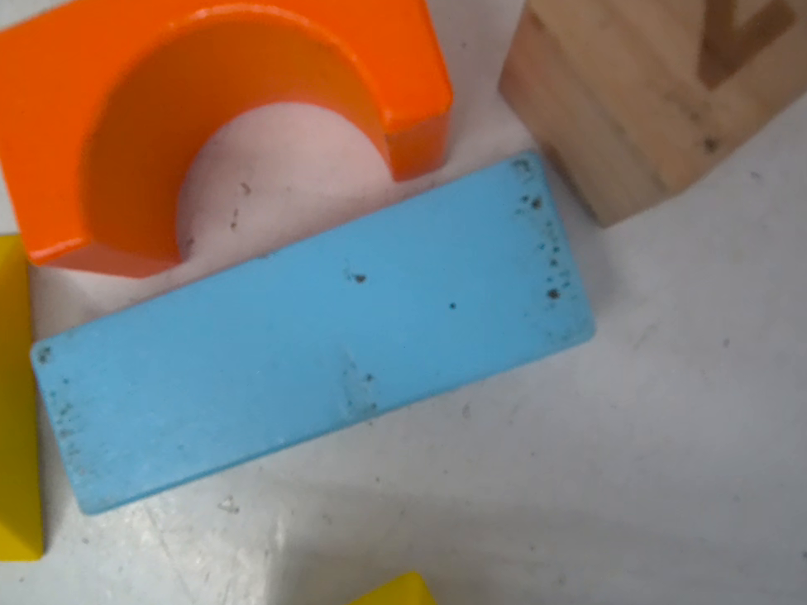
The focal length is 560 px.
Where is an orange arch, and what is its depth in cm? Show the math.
Location: (285, 14)
Endpoints: (2, 171), (428, 12)
Apparent span = √((428 − 2)² + (171 − 12)²) = 455 px
True span ≈ 5.9 cm
Distance from the camera = focal length × true span ÷ apparent span = 560 × 5.9 ÷ 455 = 7.3 cm
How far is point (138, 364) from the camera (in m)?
0.089
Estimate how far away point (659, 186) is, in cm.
7.0
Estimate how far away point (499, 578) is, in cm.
10.0
